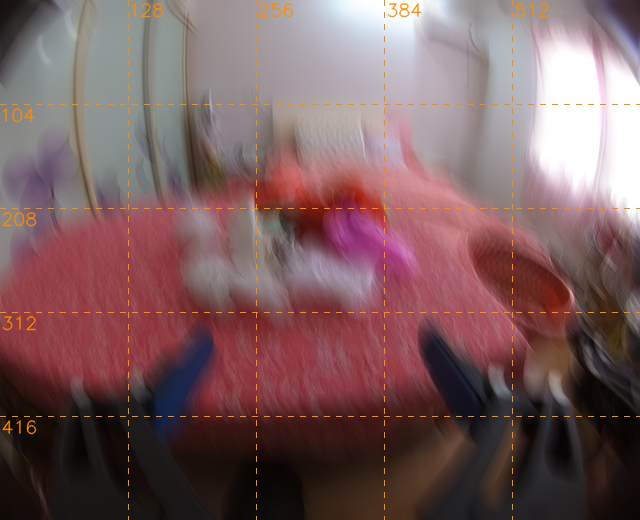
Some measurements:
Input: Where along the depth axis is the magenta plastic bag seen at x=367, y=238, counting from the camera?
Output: The estimated depth of the magenta plastic bag seen at x=367, y=238 from the camera is 329 millimetres.
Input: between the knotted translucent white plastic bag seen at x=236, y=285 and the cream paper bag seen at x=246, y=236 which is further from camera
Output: As for the knotted translucent white plastic bag seen at x=236, y=285 and the cream paper bag seen at x=246, y=236, the farther away is the cream paper bag.
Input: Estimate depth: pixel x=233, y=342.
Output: The camera depth at pixel x=233, y=342 is 225 millimetres.
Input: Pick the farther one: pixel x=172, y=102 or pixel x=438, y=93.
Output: Depth comparison of pixel x=172, y=102 and pixel x=438, y=93: the farther is pixel x=438, y=93.
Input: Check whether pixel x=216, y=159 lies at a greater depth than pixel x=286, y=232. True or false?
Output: true
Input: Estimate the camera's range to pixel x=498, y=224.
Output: The distance between the lens and pixel x=498, y=224 is 1147 millimetres.
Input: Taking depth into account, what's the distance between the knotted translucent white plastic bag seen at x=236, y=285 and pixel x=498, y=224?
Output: The distance from the knotted translucent white plastic bag seen at x=236, y=285 to pixel x=498, y=224 is 1464 millimetres.
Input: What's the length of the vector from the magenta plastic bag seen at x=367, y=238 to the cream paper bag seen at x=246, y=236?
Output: The magenta plastic bag seen at x=367, y=238 and the cream paper bag seen at x=246, y=236 sit about 160 millimetres from each other.
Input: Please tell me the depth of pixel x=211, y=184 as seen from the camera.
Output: The camera depth at pixel x=211, y=184 is 2245 millimetres.
